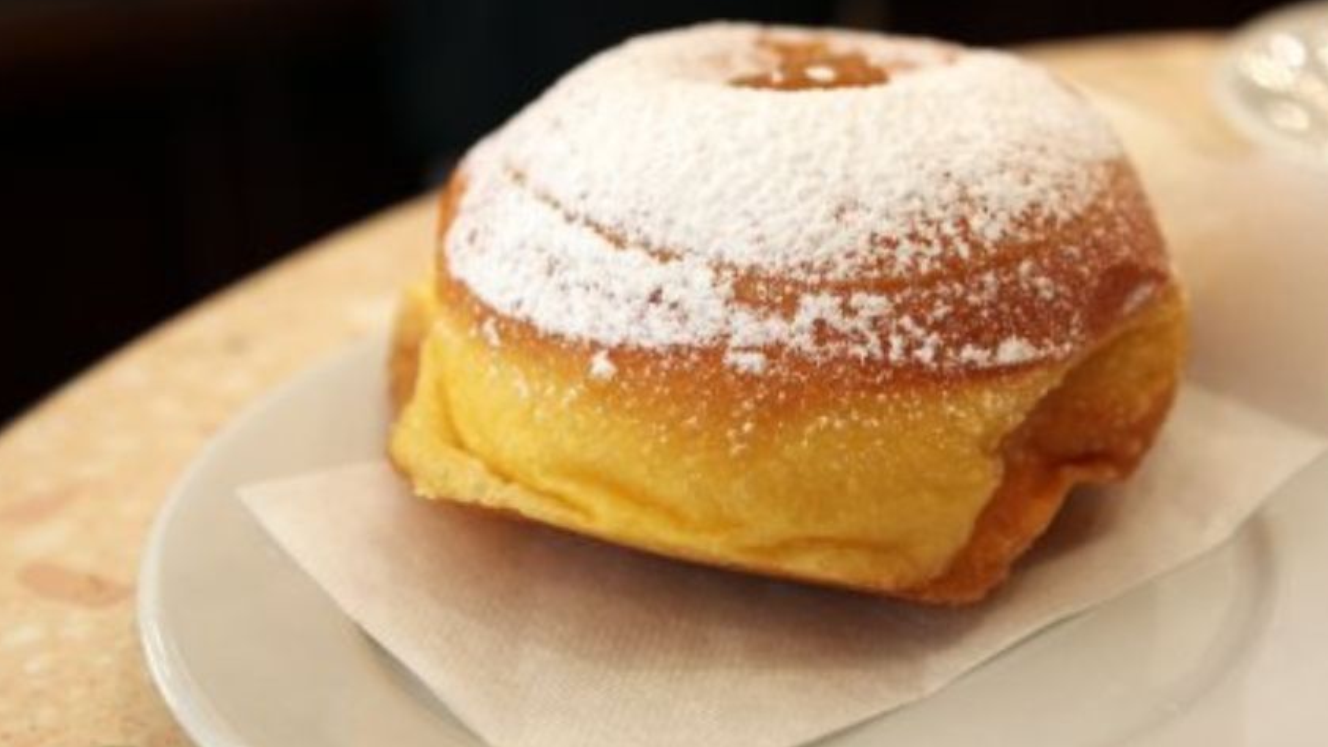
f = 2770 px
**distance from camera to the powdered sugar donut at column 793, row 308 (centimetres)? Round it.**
It's roughly 34 centimetres from the lens.

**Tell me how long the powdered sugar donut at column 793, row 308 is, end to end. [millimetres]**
Roughly 97 millimetres.

